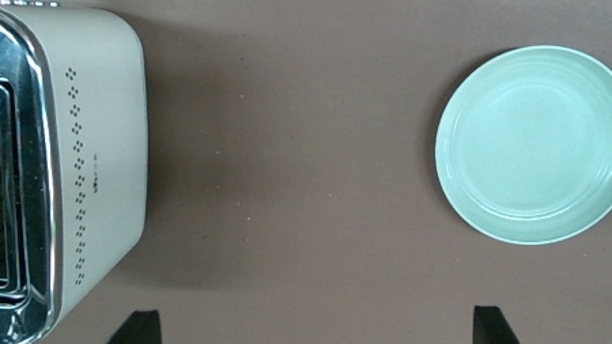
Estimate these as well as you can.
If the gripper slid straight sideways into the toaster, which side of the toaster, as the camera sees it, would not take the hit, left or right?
Left.
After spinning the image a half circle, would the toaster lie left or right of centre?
Right.
